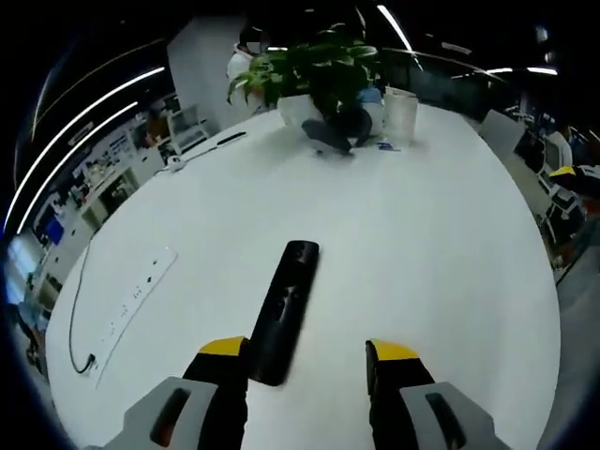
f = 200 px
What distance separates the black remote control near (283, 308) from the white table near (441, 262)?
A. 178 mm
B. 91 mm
A. 178 mm
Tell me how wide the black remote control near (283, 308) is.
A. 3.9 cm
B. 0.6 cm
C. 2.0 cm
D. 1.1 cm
A. 3.9 cm
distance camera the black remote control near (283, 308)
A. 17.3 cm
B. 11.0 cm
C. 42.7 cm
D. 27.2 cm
A. 17.3 cm
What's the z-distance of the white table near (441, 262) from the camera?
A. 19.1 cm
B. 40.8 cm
A. 19.1 cm
